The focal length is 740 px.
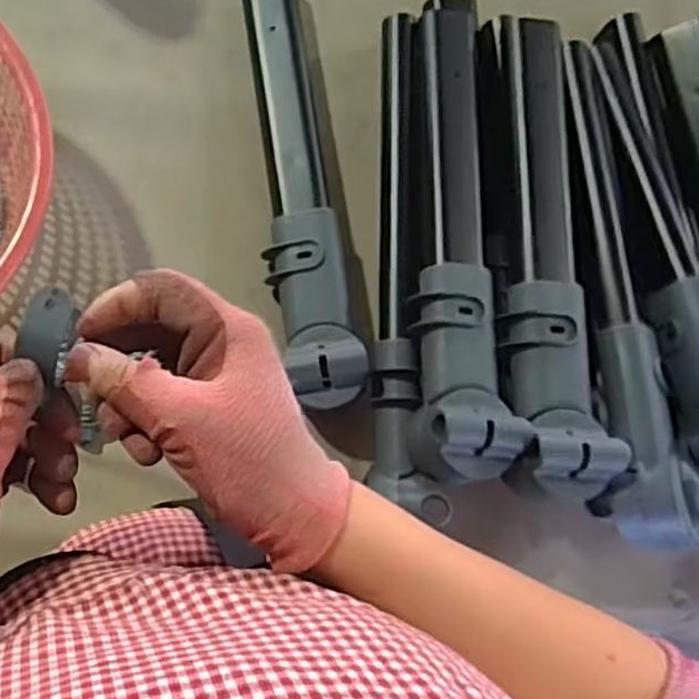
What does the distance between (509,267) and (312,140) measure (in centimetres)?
19.1

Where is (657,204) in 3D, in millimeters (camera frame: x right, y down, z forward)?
(234, -115, 691)

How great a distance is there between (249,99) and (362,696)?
0.551 meters

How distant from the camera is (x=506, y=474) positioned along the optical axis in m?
0.581

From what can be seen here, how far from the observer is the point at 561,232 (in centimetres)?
63.6

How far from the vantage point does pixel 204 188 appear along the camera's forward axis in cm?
63.0

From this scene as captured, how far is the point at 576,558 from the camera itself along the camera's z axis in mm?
679

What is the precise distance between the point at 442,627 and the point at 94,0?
0.595 metres

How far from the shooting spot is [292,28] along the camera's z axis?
659 mm

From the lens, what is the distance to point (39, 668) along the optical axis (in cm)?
22.3

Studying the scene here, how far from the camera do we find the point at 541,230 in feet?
2.062

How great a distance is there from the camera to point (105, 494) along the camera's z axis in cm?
56.8

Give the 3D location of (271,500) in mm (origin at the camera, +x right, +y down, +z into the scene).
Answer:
(-34, 61, 295)

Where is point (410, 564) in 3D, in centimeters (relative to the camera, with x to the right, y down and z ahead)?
(2.1, 9.3, 32.8)

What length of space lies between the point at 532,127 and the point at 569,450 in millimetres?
265

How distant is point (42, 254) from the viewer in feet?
1.877
